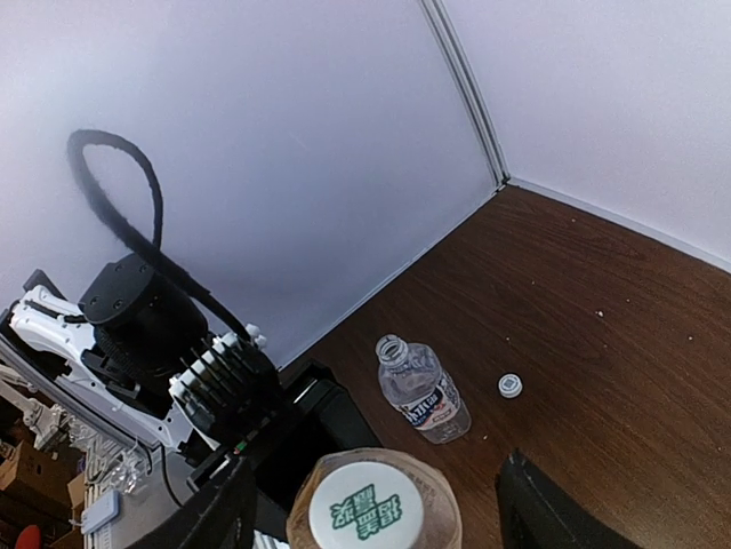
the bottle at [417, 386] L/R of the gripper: right
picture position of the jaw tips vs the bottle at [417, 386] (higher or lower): lower
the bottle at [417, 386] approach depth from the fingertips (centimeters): 24.1
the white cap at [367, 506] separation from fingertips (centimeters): 1.1
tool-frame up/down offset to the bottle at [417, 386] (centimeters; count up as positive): -17.1
